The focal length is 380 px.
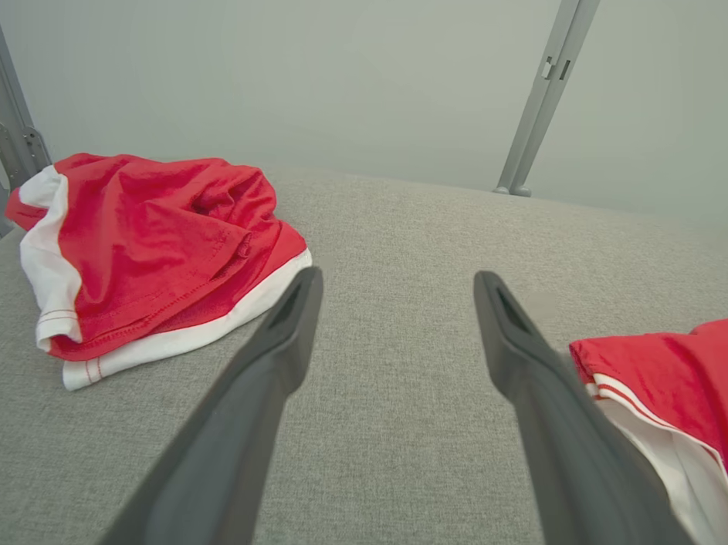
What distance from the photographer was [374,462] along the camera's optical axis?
0.667ft

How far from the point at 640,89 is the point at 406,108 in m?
0.45

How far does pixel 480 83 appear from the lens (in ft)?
2.17

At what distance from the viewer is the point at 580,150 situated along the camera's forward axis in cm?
74.3

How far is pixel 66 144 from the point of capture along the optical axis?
73.9 centimetres

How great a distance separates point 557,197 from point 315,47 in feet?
1.92

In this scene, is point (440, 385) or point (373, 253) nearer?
point (440, 385)

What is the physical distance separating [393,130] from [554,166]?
0.35 meters

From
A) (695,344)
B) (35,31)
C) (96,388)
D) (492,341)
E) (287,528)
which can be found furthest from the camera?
(35,31)

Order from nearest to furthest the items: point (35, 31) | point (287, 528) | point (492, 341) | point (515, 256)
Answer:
point (492, 341), point (287, 528), point (515, 256), point (35, 31)

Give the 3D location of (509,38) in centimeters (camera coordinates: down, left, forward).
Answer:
(-40.0, -24.8, 61.6)

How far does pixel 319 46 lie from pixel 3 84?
568 mm

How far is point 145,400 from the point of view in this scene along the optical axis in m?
0.21

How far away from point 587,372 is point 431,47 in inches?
23.50

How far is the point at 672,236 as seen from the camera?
443mm

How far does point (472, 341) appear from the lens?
26.6 cm

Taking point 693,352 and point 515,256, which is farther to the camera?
point 515,256

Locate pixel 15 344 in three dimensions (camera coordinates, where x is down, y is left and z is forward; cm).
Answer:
(4.5, 21.6, 23.4)

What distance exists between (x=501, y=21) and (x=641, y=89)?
0.31 metres

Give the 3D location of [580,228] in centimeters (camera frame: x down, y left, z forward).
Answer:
(-5.1, -25.2, 42.3)

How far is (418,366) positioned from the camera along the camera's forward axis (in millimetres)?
248

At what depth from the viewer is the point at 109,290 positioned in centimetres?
24.1
